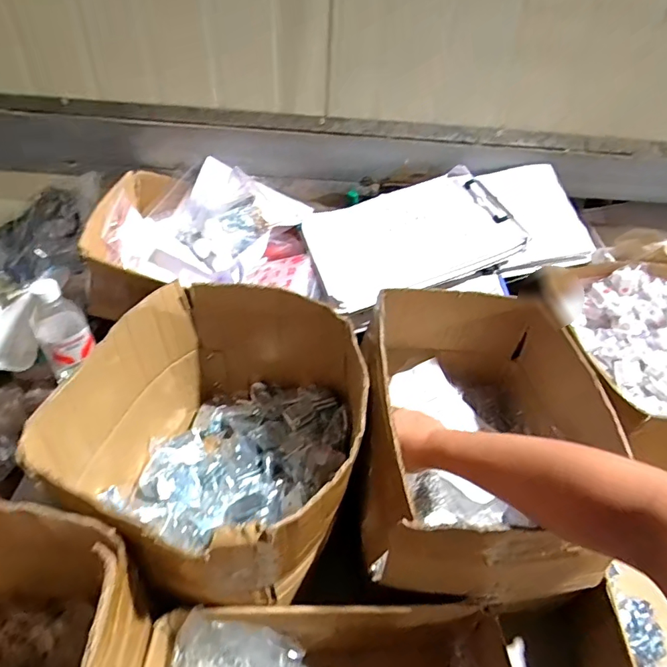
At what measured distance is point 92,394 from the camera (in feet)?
1.721

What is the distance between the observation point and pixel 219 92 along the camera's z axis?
760 millimetres

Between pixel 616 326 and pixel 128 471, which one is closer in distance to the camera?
pixel 128 471

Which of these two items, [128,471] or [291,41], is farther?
[291,41]

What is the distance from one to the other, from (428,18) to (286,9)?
0.215 meters

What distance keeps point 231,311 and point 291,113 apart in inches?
14.05

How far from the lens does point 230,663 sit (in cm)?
44.2

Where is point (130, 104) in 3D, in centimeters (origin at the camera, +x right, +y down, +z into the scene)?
(-33.4, -37.7, 77.0)

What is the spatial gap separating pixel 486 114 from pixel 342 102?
248 millimetres

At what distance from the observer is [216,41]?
72.1 cm

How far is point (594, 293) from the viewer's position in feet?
2.369

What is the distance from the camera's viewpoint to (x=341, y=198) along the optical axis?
0.855m

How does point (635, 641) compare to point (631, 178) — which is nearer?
point (635, 641)

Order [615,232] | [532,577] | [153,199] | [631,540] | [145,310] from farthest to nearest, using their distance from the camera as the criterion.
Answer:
[615,232] > [153,199] > [145,310] > [532,577] > [631,540]

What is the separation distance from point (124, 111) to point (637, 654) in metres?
1.023

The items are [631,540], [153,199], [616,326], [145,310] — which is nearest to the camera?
[631,540]

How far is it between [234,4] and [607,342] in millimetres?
748

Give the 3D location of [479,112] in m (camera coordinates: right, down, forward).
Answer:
(0.250, -0.378, 0.803)

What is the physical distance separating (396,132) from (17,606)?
0.837 meters

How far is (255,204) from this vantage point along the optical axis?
833 millimetres

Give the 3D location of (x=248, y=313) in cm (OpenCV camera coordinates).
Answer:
(-11.9, -2.8, 65.3)

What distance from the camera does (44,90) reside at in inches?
29.64

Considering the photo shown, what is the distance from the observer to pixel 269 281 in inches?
28.30
